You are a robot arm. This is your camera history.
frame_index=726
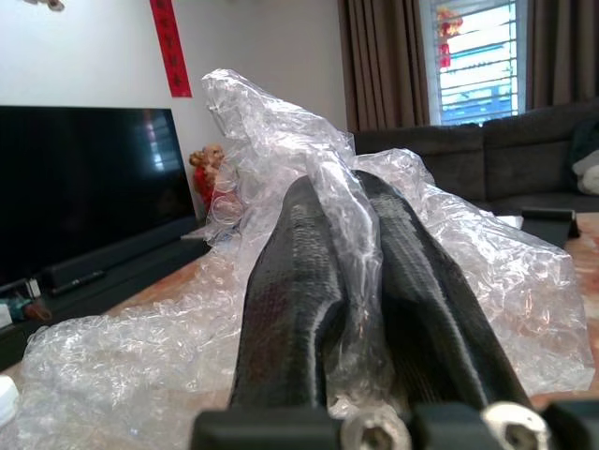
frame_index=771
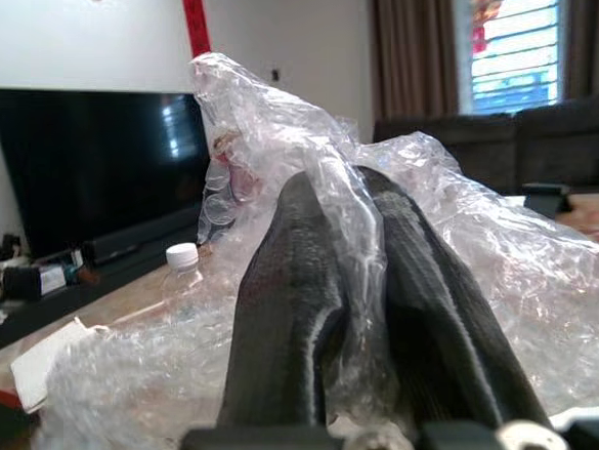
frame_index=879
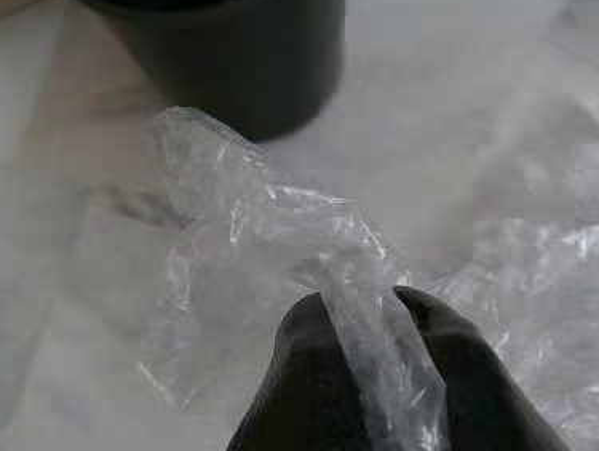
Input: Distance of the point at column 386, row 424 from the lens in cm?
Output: I'd estimate 6.1 centimeters.
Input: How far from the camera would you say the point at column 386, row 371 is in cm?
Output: Somewhere near 6.4 centimeters.
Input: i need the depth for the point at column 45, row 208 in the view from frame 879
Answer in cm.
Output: The depth is 80.5 centimeters.
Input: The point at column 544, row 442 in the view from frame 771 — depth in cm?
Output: Approximately 5.8 centimeters.
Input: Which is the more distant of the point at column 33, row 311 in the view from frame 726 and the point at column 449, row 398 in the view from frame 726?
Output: It's the point at column 33, row 311 in the view from frame 726.
